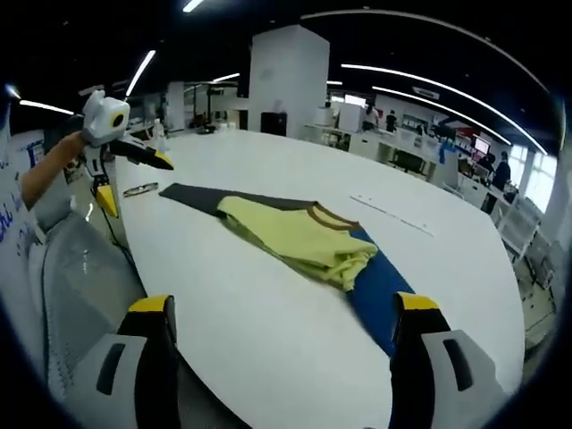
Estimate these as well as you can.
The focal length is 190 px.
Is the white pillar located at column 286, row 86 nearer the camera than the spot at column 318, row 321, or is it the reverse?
the spot at column 318, row 321
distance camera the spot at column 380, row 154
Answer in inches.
86.6 in
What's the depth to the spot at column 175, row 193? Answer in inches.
20.2 in
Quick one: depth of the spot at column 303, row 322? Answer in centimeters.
22.8 cm
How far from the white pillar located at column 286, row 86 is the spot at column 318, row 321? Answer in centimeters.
311.2 cm
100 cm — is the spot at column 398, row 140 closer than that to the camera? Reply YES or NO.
NO
